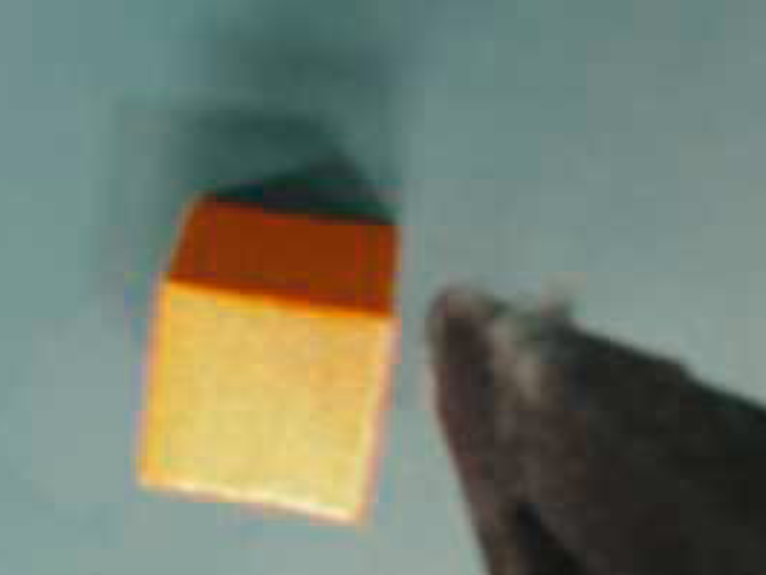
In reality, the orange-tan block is 2.3 cm wide.
